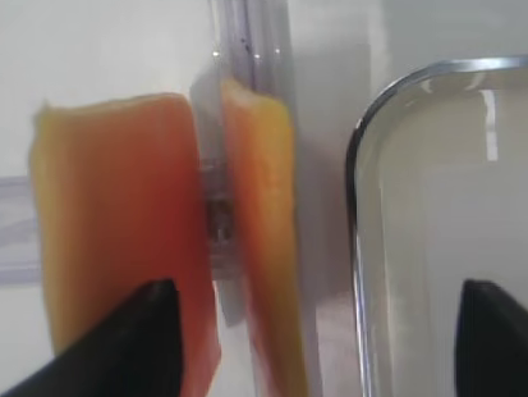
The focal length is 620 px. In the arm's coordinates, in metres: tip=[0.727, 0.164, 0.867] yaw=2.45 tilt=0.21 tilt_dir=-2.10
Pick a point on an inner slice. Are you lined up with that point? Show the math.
Inner slice: at (267, 267)
Going straight down, the gripper lands at: (318, 305)
Offset right in the picture: about -0.008 m
Offset up in the picture: about 0.013 m
Picture right, in the arm's axes = (cos(yaw), sin(yaw)) = (cos(2.45), sin(2.45)) = (-0.770, 0.638)
Picture up, in the arm's axes = (-sin(yaw), cos(yaw)) = (-0.638, -0.770)
Move = offset right * picture right + offset up * picture up = -0.008 * (-0.770, 0.638) + 0.013 * (-0.638, -0.770) = (-0.002, -0.015) m
Target = tip + move = (0.727, 0.164) + (-0.002, -0.015) = (0.725, 0.149) m
Length of the move = sqrt((-0.002)^2 + (-0.015)^2) = 0.015 m
Lined up (within 0.02 m)? 0.015 < 0.02, so yes
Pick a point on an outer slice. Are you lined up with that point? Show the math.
Outer slice: at (114, 214)
Going straight down, the gripper lands at: (318, 305)
Offset right in the picture: about -0.037 m
Offset up in the picture: about 0.019 m
Picture right, in the arm's axes = (cos(yaw), sin(yaw)) = (cos(2.45), sin(2.45)) = (-0.770, 0.638)
Picture up, in the arm's axes = (-sin(yaw), cos(yaw)) = (-0.638, -0.770)
Move = offset right * picture right + offset up * picture up = -0.037 * (-0.770, 0.638) + 0.019 * (-0.638, -0.770) = (0.016, -0.038) m
Target = tip + move = (0.727, 0.164) + (0.016, -0.038) = (0.743, 0.126) m
Length of the move = sqrt(0.016^2 + (-0.038)^2) = 0.041 m
Lined up (within 0.02 m)? 0.041 >= 0.02, so no
